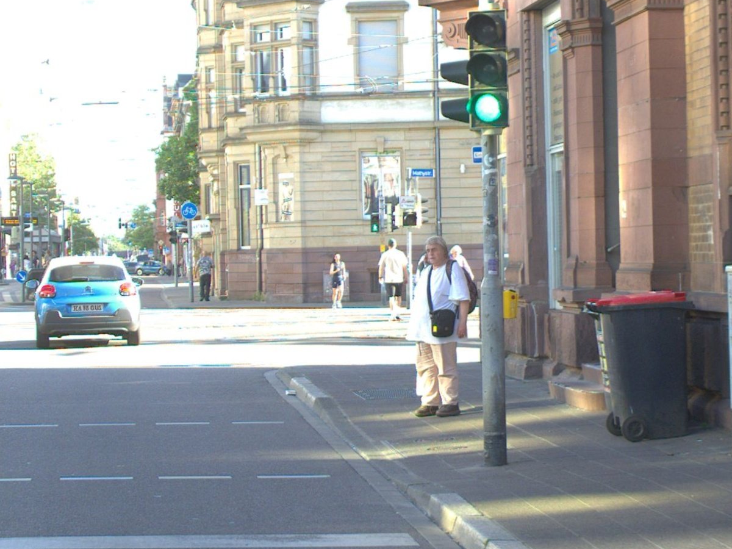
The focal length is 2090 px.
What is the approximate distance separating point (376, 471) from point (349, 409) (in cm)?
474

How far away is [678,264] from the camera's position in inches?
663

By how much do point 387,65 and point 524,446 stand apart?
49.5 m

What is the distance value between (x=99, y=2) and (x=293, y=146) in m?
9.01

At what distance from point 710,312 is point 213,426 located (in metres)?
5.20

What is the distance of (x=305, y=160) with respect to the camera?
65.5m

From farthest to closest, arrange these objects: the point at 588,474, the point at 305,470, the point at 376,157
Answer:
the point at 376,157, the point at 305,470, the point at 588,474

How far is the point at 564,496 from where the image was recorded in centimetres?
1272

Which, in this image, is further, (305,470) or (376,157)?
(376,157)

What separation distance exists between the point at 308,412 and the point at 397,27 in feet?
149

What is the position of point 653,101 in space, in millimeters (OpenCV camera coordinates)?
(2372, -1416, 17279)

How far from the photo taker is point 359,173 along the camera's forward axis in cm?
6501

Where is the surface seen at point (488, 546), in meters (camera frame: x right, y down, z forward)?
(0.64, 1.42, 10.97)

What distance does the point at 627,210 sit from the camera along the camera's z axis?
19.7 metres

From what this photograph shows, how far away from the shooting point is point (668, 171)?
663 inches

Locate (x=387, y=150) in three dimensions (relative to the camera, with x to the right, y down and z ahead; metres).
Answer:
(0.68, -3.82, 65.14)

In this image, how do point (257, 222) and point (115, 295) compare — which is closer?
point (115, 295)

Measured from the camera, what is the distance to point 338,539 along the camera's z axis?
11.6 m

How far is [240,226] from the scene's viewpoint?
262ft

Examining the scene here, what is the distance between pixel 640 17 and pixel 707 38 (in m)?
1.00

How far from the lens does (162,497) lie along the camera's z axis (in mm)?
13627

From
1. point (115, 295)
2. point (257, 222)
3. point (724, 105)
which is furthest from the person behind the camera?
point (257, 222)

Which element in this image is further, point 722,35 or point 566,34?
point 566,34
